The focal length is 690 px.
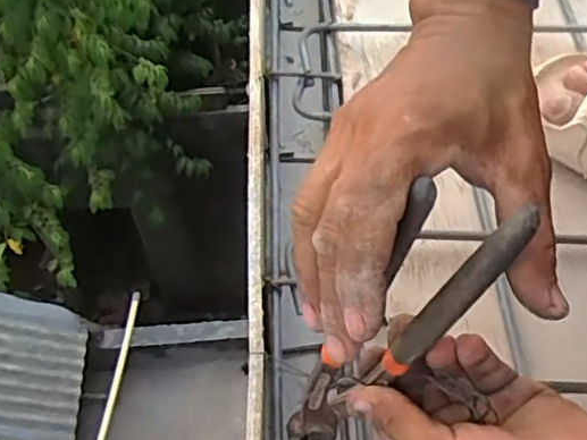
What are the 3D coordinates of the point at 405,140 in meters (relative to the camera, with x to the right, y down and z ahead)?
(0.043, -0.031, 0.267)

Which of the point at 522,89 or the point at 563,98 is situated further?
the point at 563,98

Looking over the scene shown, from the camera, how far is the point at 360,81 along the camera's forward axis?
25.08 inches

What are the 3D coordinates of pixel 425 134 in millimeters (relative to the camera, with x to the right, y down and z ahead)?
(51, -33, 269)

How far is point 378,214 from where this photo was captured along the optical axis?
0.25 m

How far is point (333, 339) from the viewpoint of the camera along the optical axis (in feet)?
0.97

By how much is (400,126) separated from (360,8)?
0.46 m

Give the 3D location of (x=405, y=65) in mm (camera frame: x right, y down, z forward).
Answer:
(51, -70, 310)

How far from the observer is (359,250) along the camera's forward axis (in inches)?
10.00

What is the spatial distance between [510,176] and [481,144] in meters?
0.02

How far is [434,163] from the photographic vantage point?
10.66 inches

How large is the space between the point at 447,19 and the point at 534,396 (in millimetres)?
197

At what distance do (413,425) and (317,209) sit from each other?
0.12m

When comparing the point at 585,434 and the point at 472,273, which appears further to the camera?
the point at 585,434

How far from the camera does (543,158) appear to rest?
0.30 meters

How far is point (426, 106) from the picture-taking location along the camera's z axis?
277mm

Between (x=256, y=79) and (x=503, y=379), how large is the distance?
29.4 cm

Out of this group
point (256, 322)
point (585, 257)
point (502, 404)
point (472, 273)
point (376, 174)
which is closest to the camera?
point (376, 174)

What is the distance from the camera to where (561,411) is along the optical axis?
0.34 metres

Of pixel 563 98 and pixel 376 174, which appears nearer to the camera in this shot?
pixel 376 174

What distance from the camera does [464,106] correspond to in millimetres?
280

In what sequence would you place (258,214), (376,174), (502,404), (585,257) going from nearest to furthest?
1. (376,174)
2. (502,404)
3. (258,214)
4. (585,257)

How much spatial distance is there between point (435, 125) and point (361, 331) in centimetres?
8.6
